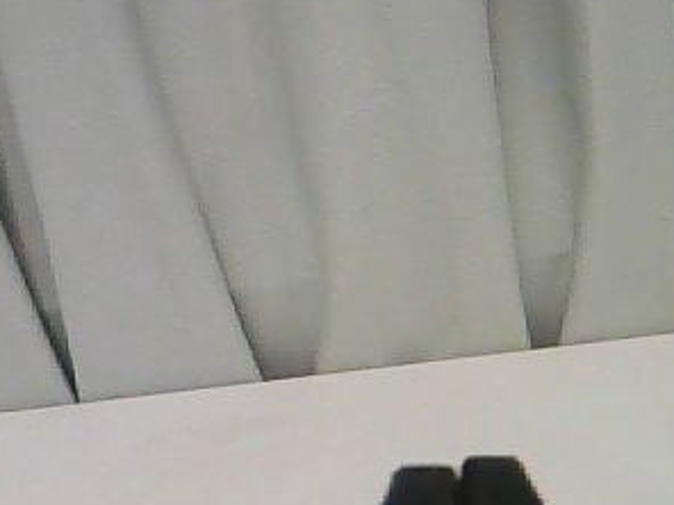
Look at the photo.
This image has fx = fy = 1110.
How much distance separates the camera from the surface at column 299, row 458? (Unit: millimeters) Around 620 mm
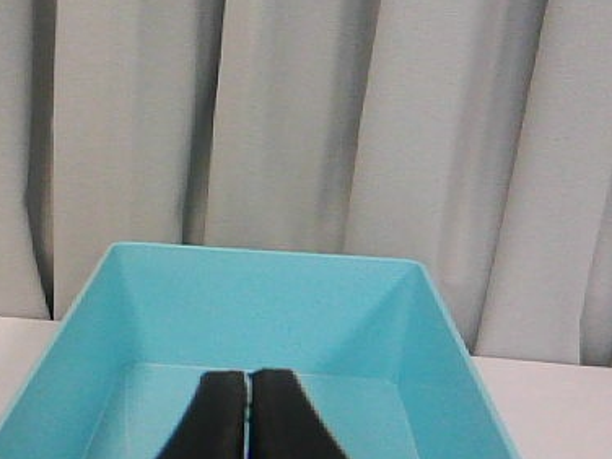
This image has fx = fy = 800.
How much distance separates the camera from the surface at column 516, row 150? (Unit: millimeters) Around 621 mm
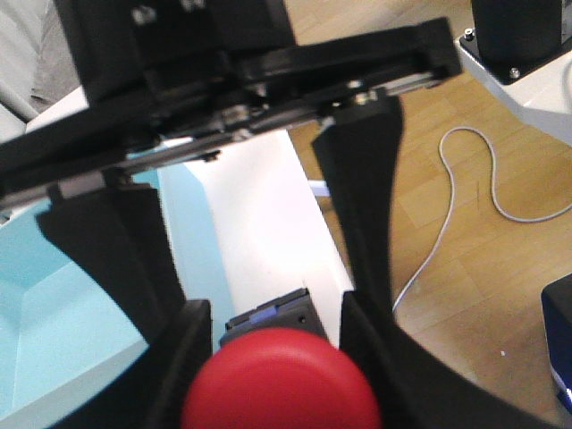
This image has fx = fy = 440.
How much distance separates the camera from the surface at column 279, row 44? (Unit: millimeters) Around 135 mm
